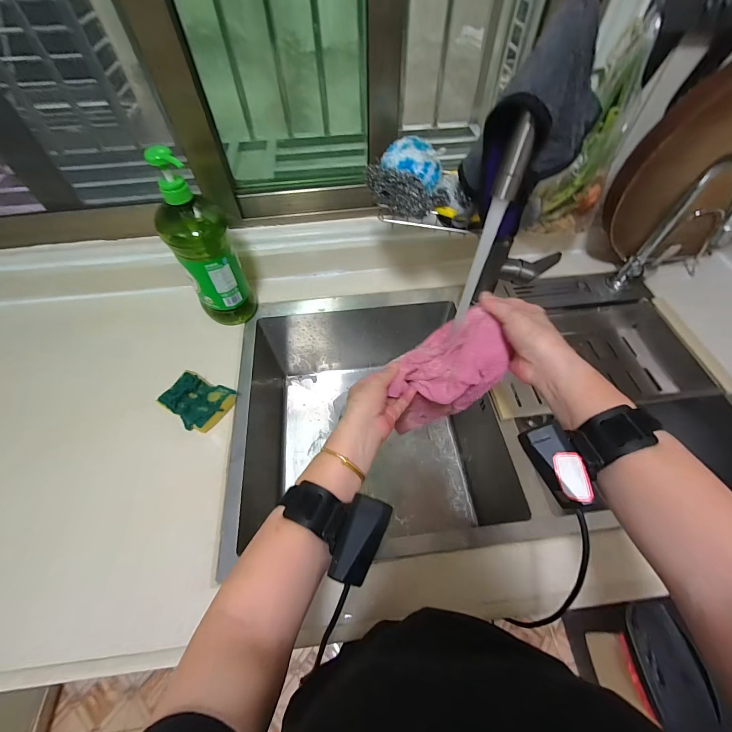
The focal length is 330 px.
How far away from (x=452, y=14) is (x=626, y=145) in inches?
20.78

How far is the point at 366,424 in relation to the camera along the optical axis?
1.158 ft

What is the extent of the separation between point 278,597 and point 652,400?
2.194 ft

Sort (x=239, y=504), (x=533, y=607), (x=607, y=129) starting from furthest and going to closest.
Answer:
(x=607, y=129) → (x=239, y=504) → (x=533, y=607)

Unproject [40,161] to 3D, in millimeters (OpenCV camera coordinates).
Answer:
(-509, -320, 523)

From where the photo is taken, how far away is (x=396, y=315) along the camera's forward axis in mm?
793

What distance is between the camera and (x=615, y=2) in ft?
1.417

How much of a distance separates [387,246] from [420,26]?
566 millimetres

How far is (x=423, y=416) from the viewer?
1.686 ft

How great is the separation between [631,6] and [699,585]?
643 millimetres

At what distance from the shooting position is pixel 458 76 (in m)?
0.837

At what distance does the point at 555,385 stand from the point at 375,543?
8.50 inches

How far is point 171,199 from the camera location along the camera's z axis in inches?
17.91

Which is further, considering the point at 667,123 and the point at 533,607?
the point at 667,123

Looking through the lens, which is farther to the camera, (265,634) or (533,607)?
(533,607)

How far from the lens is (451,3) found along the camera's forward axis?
29.15 inches

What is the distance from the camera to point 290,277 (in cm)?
65.9

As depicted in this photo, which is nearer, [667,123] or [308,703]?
[308,703]

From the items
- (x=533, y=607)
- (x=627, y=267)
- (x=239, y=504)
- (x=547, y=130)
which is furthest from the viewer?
(x=627, y=267)

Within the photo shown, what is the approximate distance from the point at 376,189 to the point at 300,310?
26.6 centimetres

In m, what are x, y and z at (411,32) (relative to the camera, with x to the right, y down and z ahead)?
(0.106, -0.778, 0.782)

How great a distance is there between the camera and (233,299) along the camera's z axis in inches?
22.20

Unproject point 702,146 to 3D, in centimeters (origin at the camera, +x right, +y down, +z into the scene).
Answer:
(47.8, -31.2, 47.5)
